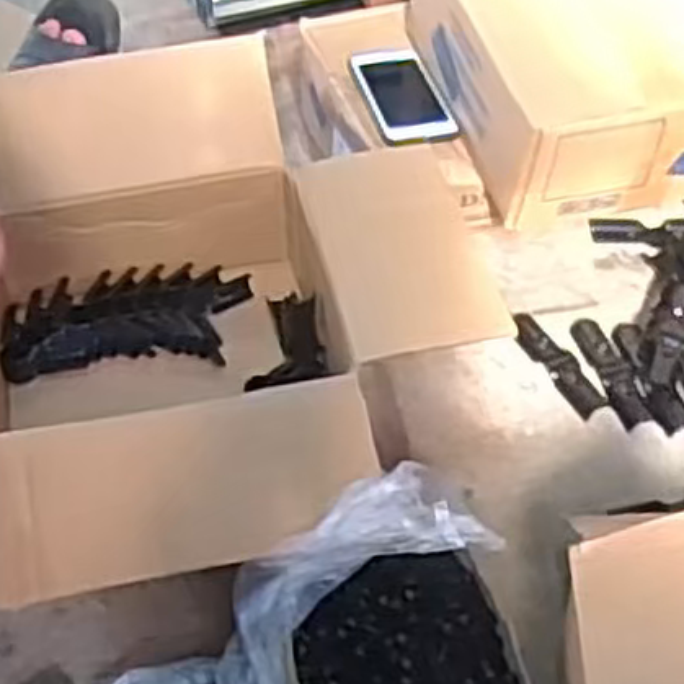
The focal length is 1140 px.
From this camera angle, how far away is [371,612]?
876mm

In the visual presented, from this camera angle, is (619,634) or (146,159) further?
(146,159)

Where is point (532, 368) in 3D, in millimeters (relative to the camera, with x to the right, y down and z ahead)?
(181, 24, 1108)

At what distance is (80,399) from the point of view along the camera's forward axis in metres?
1.095

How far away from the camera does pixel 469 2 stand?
108.6cm

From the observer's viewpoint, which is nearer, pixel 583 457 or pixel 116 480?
pixel 116 480

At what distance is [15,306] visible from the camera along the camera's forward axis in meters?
1.128

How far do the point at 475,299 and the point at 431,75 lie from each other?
12.63 inches

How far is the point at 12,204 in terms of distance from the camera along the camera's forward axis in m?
1.103

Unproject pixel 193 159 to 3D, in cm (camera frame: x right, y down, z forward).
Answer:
(-14.5, -17.9, 110.6)

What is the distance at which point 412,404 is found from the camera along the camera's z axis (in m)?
1.082

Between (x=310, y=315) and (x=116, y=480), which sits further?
(x=310, y=315)

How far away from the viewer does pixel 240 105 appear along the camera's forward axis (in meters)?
1.098

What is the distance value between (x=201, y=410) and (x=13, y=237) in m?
0.351

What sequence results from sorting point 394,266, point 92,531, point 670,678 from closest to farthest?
point 670,678, point 92,531, point 394,266

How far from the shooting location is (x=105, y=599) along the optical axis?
3.047 feet

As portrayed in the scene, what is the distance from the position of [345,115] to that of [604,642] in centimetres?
62.7

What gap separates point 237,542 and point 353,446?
0.117m

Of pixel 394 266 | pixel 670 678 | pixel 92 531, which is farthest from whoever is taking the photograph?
pixel 394 266

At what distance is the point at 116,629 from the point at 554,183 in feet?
1.794

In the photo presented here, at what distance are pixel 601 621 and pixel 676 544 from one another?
70 millimetres

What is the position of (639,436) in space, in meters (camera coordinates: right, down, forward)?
(0.265, 0.084, 1.053)

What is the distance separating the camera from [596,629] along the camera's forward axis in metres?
0.770
